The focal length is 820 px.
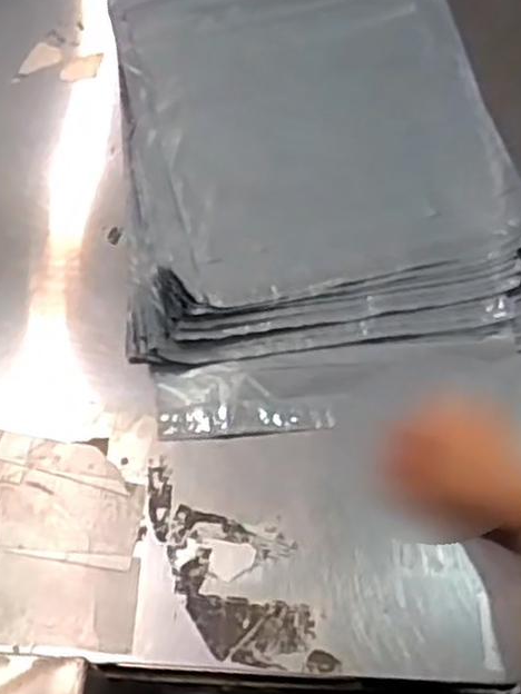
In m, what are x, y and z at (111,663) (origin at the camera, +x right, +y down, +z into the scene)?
(-0.112, 0.236, 0.613)

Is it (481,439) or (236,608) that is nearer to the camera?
(236,608)

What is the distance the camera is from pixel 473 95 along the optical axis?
972 mm

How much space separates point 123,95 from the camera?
0.923 metres

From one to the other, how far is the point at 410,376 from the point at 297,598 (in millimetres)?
223

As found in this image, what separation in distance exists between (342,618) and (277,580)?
0.185 feet

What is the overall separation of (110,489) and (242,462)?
11.5 centimetres

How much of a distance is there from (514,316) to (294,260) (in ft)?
0.690

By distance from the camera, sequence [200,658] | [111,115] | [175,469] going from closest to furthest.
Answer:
[200,658] < [175,469] < [111,115]

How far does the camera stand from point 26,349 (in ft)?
2.495

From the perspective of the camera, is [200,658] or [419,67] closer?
[200,658]

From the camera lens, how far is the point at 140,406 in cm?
73.3

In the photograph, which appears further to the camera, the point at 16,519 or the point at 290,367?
the point at 290,367

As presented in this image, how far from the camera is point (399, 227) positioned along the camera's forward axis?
851 millimetres

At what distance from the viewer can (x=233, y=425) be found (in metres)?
0.728

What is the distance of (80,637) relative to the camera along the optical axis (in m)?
0.627

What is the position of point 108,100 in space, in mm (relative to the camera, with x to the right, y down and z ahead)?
(-174, -282, 916)

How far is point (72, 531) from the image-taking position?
67.4 cm

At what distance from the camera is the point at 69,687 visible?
546 mm

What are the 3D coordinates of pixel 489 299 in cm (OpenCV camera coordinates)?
(21.1, -4.5, 78.8)

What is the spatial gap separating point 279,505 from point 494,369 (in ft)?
0.765

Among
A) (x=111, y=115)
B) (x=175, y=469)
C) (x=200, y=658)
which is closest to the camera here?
(x=200, y=658)

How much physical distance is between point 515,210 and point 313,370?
0.898ft
